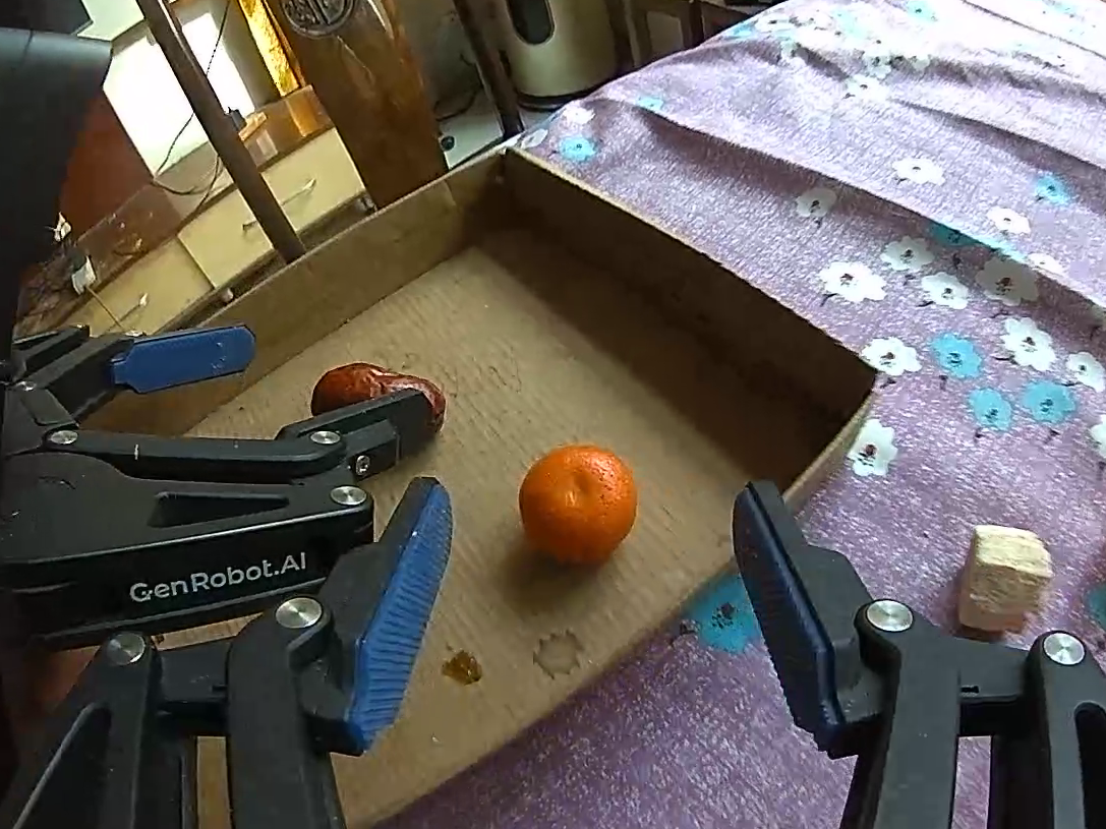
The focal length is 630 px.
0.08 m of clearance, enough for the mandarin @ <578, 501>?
yes
